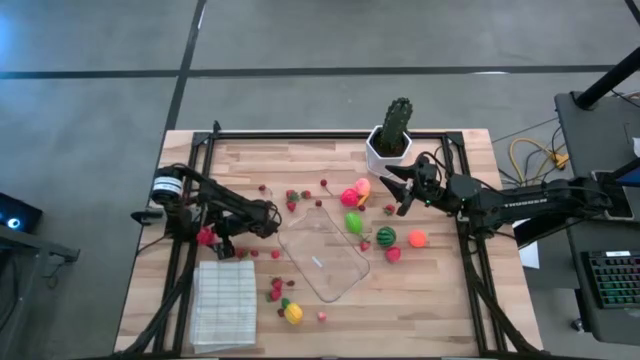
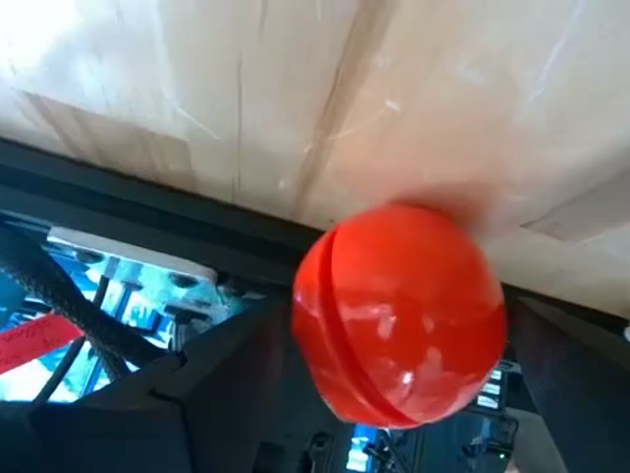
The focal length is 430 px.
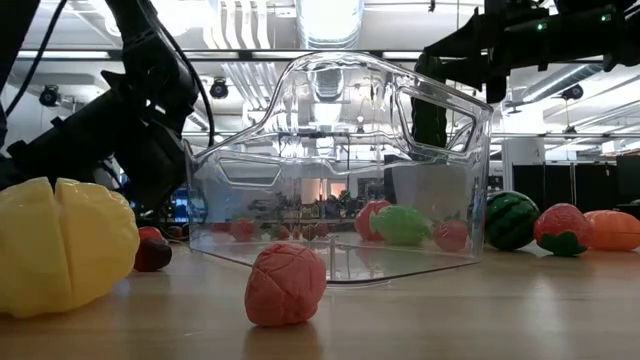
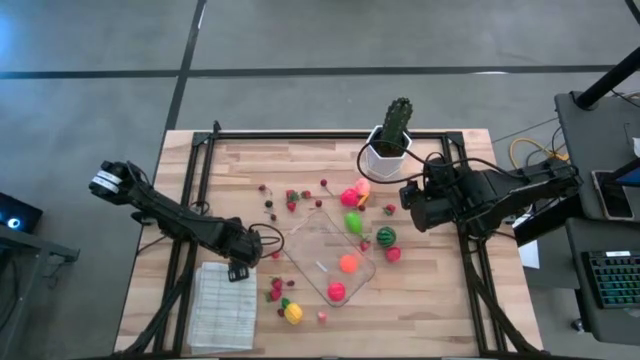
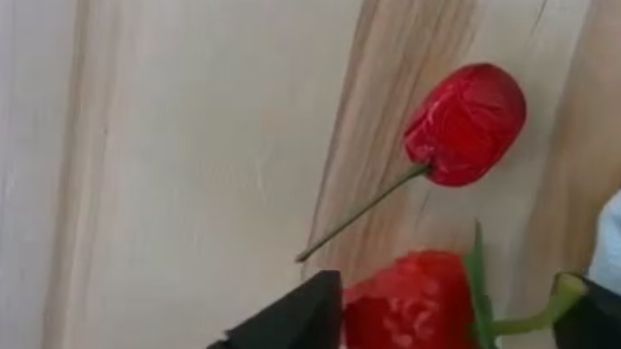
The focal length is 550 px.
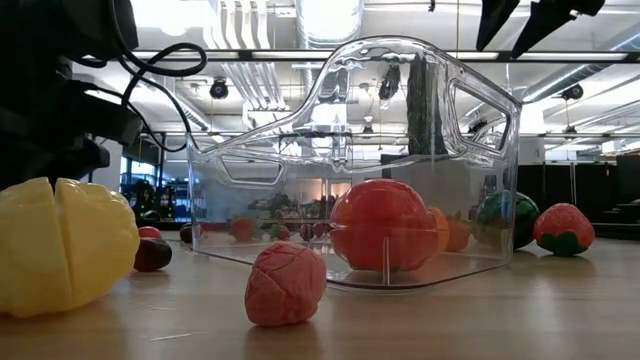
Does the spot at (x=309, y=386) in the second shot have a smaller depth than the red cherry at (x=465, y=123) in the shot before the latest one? no
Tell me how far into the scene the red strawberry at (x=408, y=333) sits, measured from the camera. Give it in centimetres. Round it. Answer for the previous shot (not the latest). 10 cm
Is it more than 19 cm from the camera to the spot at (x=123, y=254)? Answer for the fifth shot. no
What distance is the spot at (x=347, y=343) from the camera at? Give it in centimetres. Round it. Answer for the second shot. 9 cm
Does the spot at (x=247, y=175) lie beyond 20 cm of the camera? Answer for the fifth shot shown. no
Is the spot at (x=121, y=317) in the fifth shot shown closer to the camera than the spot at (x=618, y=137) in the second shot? no
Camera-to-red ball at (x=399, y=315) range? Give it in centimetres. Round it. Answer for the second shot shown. 9 cm
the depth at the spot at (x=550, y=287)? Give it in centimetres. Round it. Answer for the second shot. 15 cm
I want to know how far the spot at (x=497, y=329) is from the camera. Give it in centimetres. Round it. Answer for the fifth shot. 11 cm
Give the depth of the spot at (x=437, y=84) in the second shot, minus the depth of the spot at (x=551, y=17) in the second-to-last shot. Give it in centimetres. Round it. -3 cm
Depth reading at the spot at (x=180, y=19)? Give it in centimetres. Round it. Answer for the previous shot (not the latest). 12 cm
